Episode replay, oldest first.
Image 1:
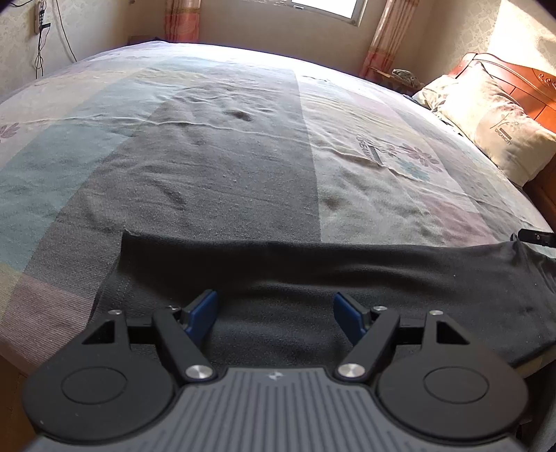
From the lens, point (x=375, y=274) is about nineteen centimetres away.
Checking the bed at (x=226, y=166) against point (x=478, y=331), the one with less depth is point (x=478, y=331).
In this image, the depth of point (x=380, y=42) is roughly one hundred seventy-seven centimetres.
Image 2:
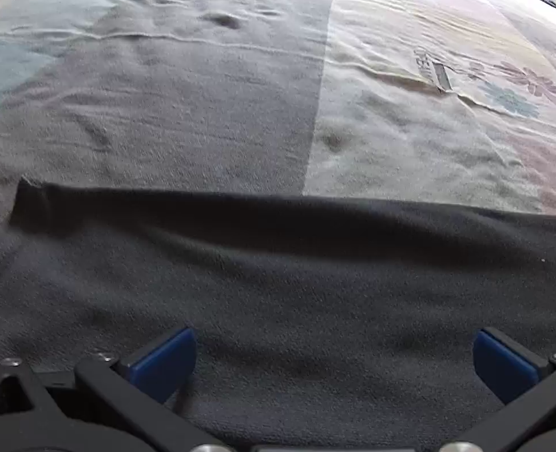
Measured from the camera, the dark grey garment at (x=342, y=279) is nineteen centimetres away.
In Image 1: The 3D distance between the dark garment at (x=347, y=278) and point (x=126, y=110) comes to thirty-nine centimetres.
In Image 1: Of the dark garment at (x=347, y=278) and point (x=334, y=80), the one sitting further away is point (x=334, y=80).
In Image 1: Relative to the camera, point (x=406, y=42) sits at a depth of one hundred seventy-seven centimetres.
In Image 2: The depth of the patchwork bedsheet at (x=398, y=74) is thirty-seven centimetres.
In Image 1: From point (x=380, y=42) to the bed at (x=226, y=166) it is two hundred fifty-two centimetres.
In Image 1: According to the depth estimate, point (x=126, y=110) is thirty-three centimetres from the camera.
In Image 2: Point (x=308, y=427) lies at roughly fourteen centimetres from the camera.
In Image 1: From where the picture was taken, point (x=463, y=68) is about one hundred fifteen centimetres away.
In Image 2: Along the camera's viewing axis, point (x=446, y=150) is twenty-nine centimetres out.
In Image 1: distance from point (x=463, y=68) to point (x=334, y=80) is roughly one hundred twenty-six centimetres
